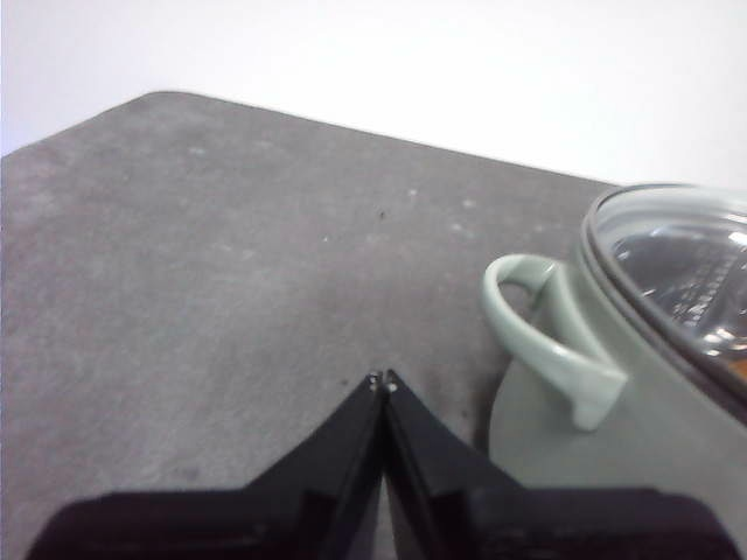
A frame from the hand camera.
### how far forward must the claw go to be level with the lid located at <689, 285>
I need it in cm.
14.9

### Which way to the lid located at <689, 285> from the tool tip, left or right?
right

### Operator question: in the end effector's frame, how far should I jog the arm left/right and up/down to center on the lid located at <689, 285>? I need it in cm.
16.3 to the right and 2.9 down

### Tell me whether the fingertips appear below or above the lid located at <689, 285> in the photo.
below

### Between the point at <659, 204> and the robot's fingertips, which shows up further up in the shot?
the point at <659, 204>

